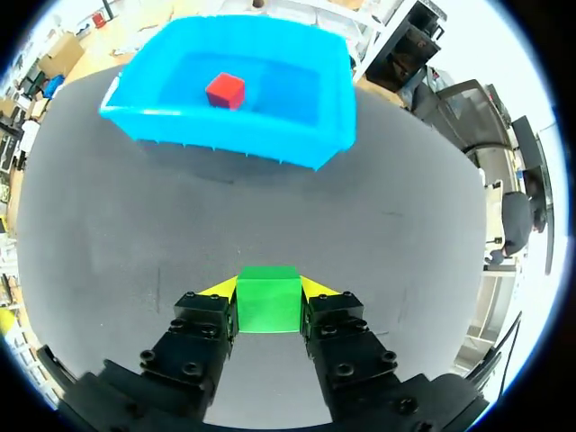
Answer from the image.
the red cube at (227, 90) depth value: 15.3 cm
